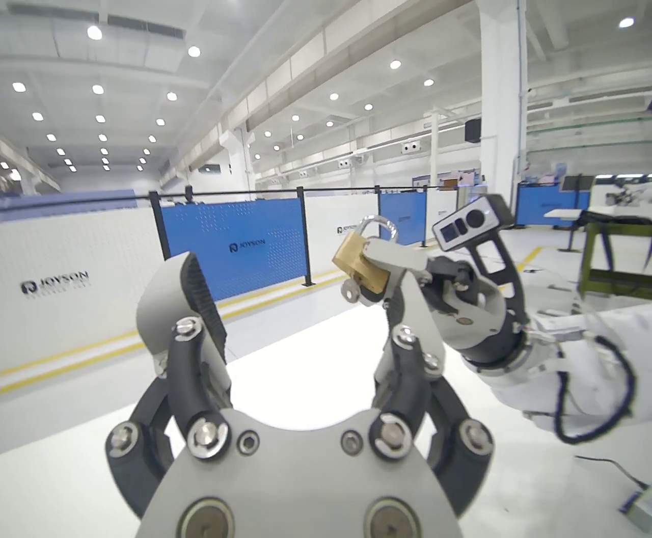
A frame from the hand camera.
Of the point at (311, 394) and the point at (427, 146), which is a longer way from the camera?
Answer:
the point at (427, 146)
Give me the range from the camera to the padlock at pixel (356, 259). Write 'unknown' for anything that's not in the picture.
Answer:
0.6 feet
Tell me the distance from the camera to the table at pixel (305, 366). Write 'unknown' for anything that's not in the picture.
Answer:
1.9 feet
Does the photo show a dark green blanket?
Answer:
no
